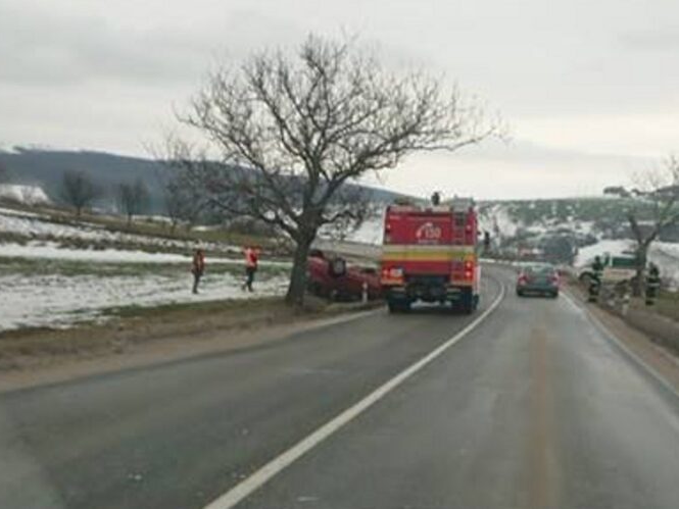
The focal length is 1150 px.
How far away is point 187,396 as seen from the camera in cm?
1250

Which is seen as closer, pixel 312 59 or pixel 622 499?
pixel 622 499

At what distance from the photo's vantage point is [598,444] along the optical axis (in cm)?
1017

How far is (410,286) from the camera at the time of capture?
103ft

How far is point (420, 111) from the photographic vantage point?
3180cm

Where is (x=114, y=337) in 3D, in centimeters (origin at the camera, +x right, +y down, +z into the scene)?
(-371, 137, 1903)

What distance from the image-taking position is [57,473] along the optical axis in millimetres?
7962

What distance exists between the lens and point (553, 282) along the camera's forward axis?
49902mm

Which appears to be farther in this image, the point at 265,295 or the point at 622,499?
the point at 265,295

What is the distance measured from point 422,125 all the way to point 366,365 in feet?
53.0

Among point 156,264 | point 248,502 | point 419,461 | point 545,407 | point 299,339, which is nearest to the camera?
point 248,502

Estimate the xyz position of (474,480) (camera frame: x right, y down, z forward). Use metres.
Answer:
(0.96, 1.62, 8.23)

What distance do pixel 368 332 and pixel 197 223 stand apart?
14577 mm

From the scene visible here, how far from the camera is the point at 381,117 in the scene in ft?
104

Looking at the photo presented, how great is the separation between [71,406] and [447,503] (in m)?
5.14

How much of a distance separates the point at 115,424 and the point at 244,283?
3136cm

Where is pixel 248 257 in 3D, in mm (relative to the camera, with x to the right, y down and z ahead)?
(-2978, 100, 37751)

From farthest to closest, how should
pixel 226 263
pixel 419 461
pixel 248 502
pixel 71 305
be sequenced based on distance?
pixel 226 263, pixel 71 305, pixel 419 461, pixel 248 502

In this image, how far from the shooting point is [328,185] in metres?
32.2

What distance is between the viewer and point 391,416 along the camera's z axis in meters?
11.4

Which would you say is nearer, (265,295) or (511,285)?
(265,295)

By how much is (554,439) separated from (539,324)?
18.5m

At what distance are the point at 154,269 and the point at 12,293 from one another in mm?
15731
